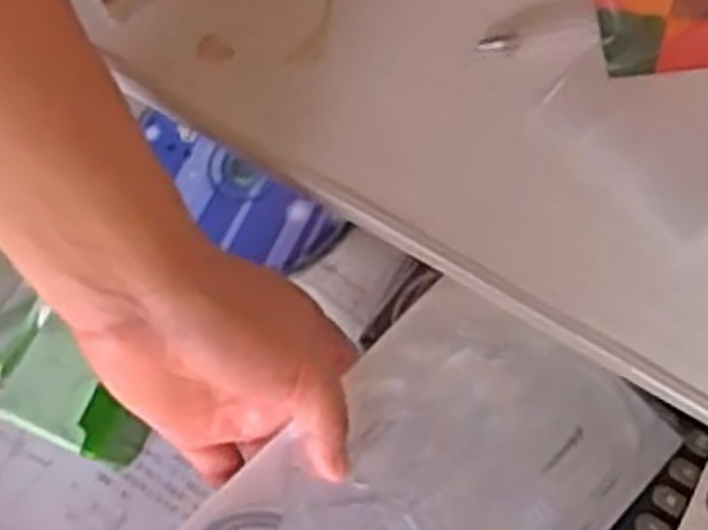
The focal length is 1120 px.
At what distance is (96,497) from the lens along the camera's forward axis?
1.754 feet

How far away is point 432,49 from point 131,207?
129 mm

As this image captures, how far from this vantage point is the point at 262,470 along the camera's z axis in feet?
1.474

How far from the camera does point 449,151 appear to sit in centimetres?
41.1

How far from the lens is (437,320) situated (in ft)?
1.498

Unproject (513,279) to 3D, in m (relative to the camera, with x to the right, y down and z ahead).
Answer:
(0.057, 0.005, 0.396)

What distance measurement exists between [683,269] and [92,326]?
20.9 cm

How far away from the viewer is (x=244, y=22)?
1.463ft

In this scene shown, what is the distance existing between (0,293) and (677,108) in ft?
1.034

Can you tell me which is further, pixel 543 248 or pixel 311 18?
pixel 311 18

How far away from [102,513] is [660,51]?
32.7 centimetres

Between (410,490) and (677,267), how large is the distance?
141 mm

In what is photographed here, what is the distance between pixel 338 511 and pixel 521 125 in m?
0.166

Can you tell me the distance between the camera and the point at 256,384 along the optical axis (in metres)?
0.407

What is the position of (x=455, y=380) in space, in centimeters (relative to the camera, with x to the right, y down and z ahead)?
(4.2, 4.8, 46.1)

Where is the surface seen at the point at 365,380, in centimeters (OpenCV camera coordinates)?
(0.5, 4.6, 44.8)

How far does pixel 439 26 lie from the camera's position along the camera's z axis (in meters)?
0.427

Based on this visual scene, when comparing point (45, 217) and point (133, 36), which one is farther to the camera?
point (133, 36)

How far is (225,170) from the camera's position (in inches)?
20.77

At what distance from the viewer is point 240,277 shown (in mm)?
411
